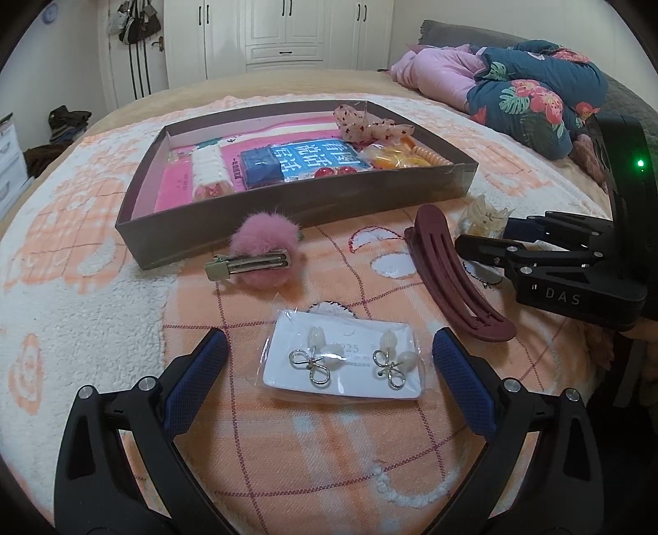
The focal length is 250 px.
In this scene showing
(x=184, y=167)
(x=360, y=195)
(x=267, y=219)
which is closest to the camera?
(x=267, y=219)

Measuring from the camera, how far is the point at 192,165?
162 mm

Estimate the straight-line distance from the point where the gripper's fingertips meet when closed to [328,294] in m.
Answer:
0.018

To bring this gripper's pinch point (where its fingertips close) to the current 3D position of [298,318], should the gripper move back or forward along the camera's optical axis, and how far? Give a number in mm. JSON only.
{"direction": "back", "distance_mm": 21}

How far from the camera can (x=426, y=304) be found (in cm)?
13.1

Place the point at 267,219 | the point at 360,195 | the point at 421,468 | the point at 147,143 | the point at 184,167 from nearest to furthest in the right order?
the point at 421,468
the point at 267,219
the point at 360,195
the point at 184,167
the point at 147,143

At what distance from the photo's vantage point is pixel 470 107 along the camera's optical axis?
56.4 centimetres

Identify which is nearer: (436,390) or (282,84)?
(436,390)

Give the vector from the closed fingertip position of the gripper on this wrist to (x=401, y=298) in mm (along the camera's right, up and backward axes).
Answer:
(40, 15, -3)

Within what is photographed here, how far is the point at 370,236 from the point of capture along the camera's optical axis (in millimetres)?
171

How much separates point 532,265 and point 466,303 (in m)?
0.047

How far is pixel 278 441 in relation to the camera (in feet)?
0.263

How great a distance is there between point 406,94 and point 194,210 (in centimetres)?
91.8

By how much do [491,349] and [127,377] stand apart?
18.6cm

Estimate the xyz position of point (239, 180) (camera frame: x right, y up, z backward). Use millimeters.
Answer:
(-81, 75, -214)

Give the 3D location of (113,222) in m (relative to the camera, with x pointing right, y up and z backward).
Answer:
(-0.197, 0.037, -0.168)

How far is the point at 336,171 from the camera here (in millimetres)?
195

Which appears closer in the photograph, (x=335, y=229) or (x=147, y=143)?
(x=335, y=229)

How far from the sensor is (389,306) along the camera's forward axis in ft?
0.422

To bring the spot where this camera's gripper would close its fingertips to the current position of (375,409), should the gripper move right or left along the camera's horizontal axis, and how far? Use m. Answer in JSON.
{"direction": "right", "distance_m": 0.020}

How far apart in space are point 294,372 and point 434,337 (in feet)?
0.210

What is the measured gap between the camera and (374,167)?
24.3 cm

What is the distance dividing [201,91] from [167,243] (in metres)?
0.907

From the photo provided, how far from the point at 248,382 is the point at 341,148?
0.831ft

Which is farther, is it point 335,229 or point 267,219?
point 335,229

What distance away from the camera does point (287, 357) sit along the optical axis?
94 mm

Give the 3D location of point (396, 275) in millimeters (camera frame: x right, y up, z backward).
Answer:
(40, -8, -146)
